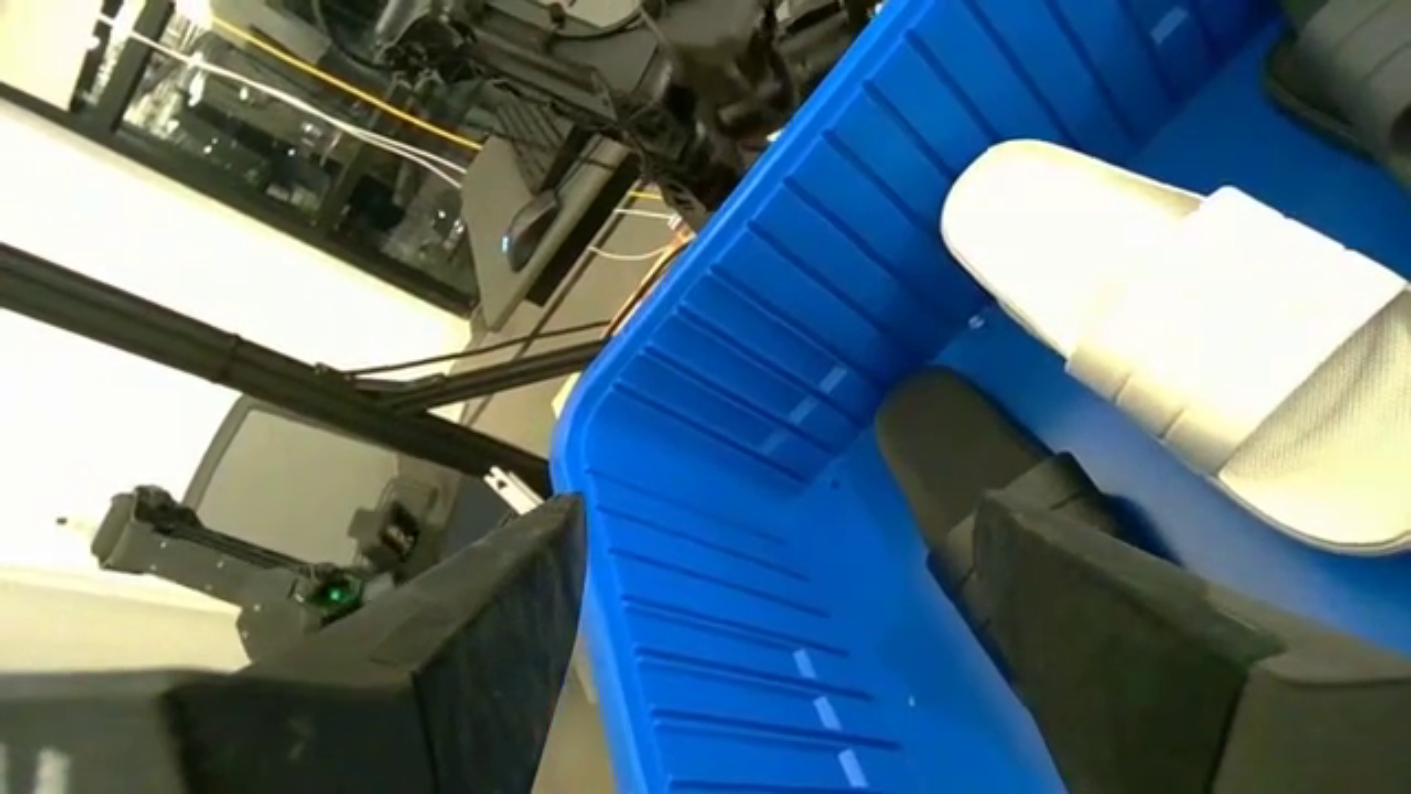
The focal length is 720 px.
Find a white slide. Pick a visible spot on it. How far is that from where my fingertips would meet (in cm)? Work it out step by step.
Where the fingertips would meet: at (786, 519), depth ~ 10.9 cm
White slide: at (1213, 316), depth ~ 27.1 cm
Forward = object depth - fingertip depth = 27.1 - 10.9 = 16.2 cm
Right of the fingertips ~ 17.9 cm
Down from the fingertips ~ -5.0 cm
Distance = sqrt(forward**2 + right**2 + down**2) = sqrt(16.2**2 + 17.9**2 + (-5.0)**2) = 24.7 cm
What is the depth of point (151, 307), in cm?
55.1
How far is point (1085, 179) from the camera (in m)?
0.347
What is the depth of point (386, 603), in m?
0.070
